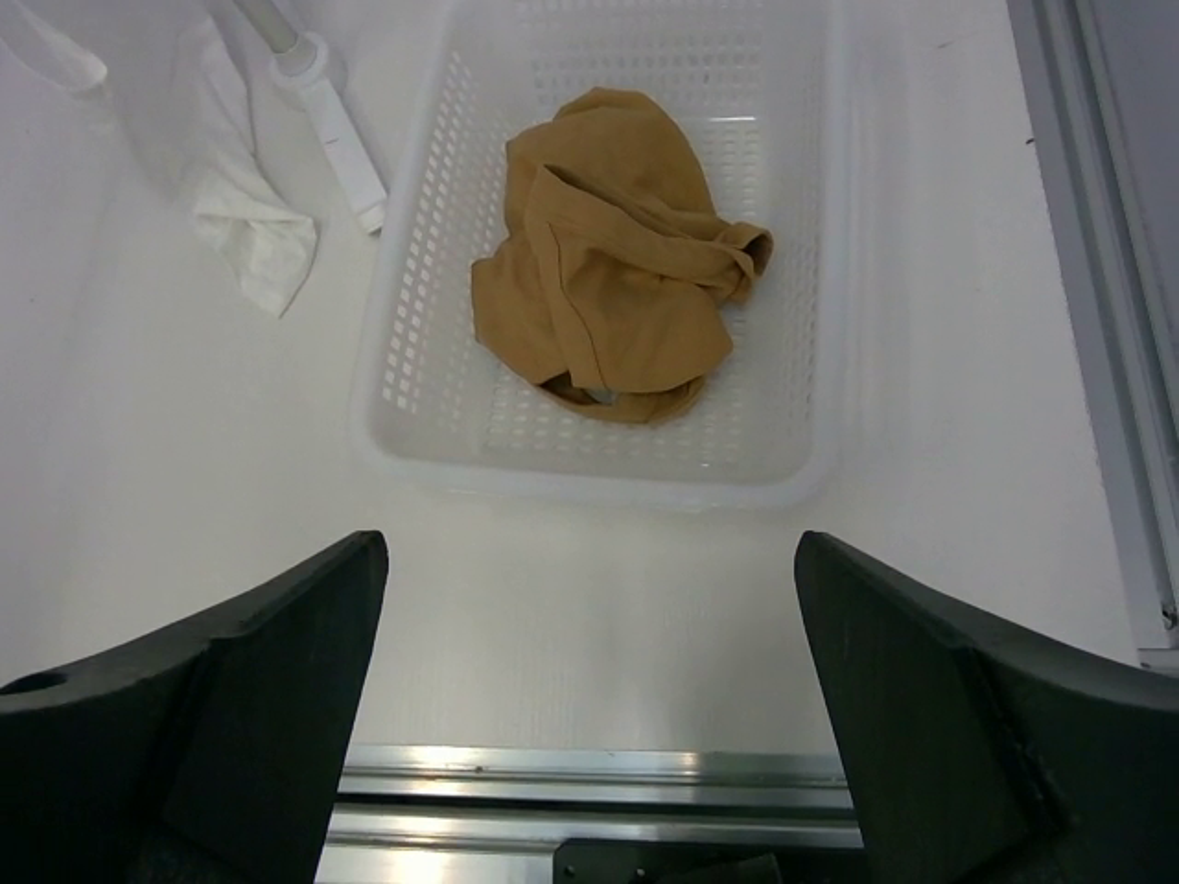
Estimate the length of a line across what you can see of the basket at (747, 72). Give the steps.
Physical size ~ 26.4 cm
Edges: (379, 246), (845, 256)
Apparent size = sqrt((845 - 379)**2 + (256 - 246)**2) = 466 px
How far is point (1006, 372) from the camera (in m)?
0.450
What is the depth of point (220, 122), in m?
0.569
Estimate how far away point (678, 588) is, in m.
0.448
